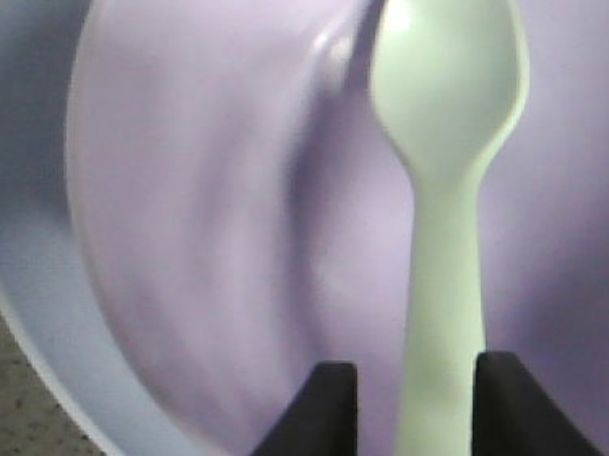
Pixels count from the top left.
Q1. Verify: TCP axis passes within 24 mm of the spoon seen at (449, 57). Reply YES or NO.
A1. NO

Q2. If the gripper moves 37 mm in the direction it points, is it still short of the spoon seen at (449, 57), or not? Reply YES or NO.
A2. YES

